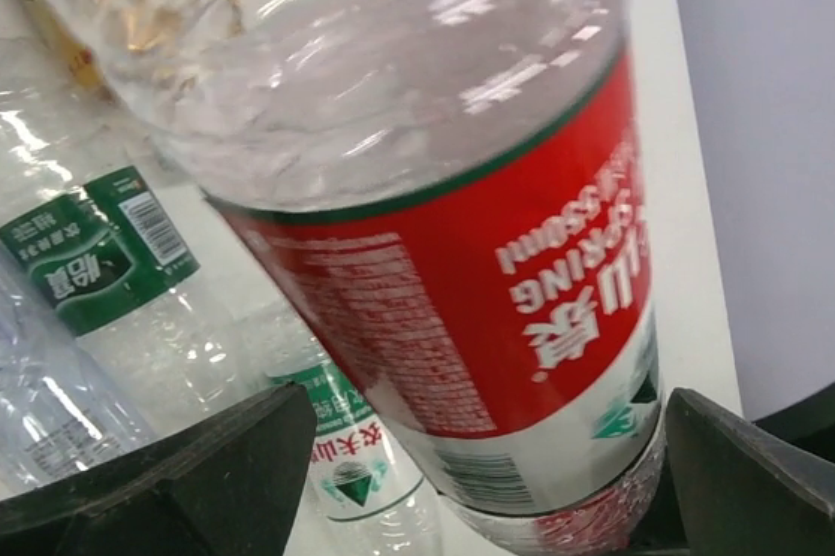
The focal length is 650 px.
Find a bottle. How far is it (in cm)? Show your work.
Position in the image: (6, 123)
Endpoints: (27, 275), (144, 184)
Span in pixels = √((144 − 27)² + (275 − 184)²) = 148 px
Physical span ≈ 6.1 cm
Depth = focal length × physical span / span in pixels = 650 × 6.1 / 148 = 26.8 cm
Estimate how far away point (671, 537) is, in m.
0.232
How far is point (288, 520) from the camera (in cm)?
13.6
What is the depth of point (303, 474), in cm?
14.5
